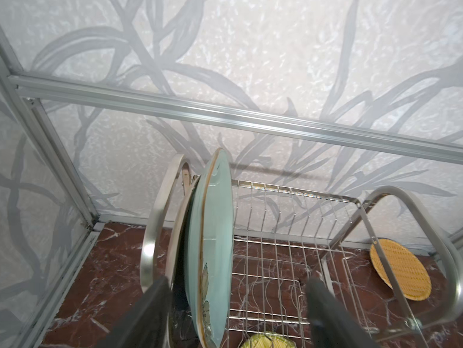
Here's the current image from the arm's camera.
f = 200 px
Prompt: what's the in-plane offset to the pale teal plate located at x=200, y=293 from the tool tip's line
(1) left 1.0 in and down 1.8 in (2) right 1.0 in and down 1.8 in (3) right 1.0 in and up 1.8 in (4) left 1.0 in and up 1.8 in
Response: 1

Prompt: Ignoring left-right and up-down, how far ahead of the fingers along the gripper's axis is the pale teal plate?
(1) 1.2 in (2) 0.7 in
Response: 1

